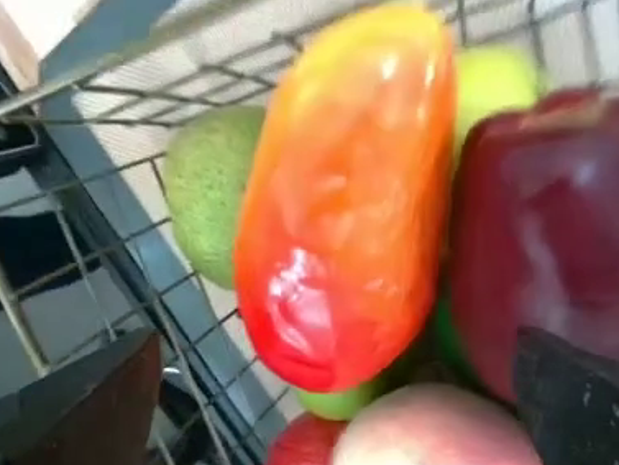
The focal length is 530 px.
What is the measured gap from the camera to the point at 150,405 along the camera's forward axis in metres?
0.10

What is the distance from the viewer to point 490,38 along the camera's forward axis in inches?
8.86

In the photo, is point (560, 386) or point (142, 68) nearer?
point (560, 386)

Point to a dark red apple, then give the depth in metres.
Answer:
(585,242), 0.121 metres

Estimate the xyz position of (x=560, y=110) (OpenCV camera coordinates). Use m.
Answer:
(0.060, -0.029, 0.131)

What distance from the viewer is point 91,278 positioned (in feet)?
1.06

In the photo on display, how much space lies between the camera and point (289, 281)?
14.7cm

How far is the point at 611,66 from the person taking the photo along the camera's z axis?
0.710 ft

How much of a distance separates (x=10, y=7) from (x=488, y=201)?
28.0 cm

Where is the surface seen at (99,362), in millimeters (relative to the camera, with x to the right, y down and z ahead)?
(-34, 21, 84)

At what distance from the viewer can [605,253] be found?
0.12 metres

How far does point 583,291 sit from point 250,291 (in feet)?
0.29

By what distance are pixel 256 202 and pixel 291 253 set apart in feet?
0.06

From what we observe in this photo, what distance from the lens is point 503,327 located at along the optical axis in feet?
0.45

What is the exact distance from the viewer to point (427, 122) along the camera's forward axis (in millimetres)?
133

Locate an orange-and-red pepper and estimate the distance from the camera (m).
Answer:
(355, 207), 0.135 m

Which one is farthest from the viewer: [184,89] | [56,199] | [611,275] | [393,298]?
[56,199]

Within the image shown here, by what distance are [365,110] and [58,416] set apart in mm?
96

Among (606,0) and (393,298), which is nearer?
(393,298)
